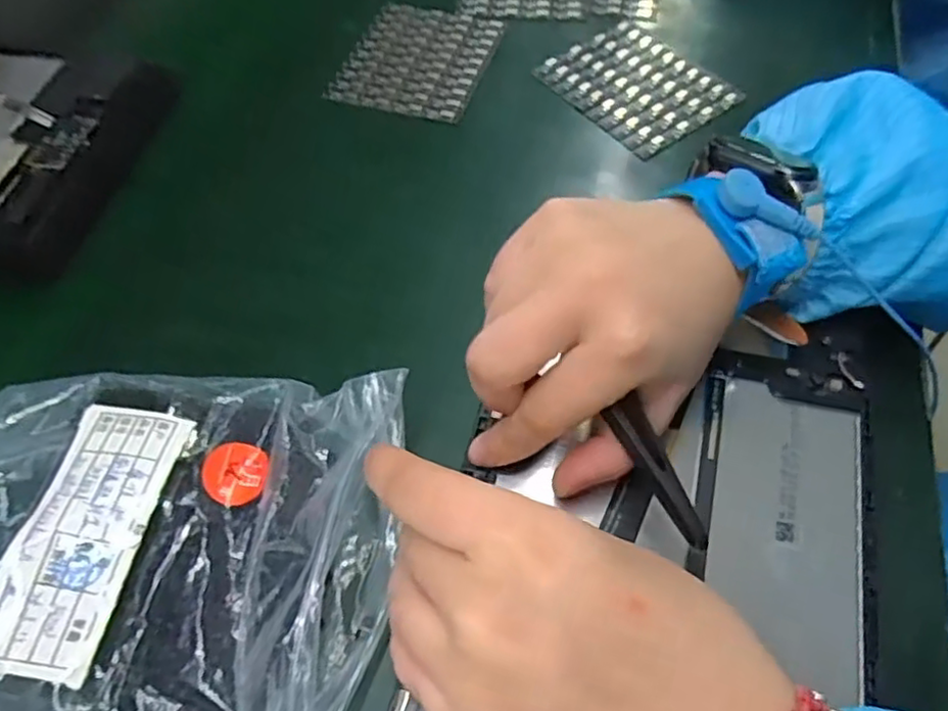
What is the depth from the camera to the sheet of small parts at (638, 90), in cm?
39.7
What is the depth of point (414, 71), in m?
0.401
